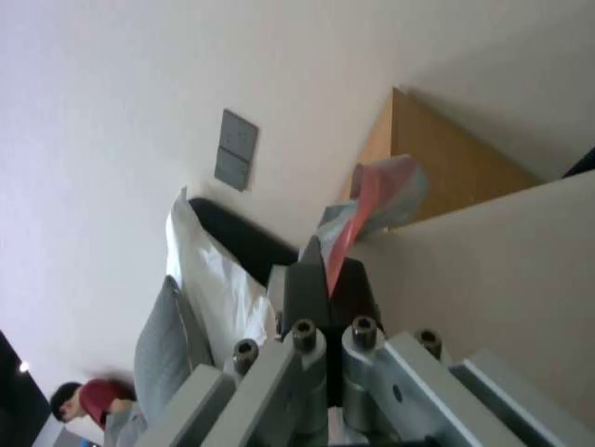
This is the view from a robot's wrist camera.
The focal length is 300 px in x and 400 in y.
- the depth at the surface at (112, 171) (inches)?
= 36.7
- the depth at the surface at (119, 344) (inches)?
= 68.4
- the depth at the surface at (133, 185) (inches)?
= 37.3
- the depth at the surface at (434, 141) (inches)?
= 21.8
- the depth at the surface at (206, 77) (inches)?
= 27.2
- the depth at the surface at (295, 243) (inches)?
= 36.8
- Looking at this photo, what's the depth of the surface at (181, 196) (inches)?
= 33.2
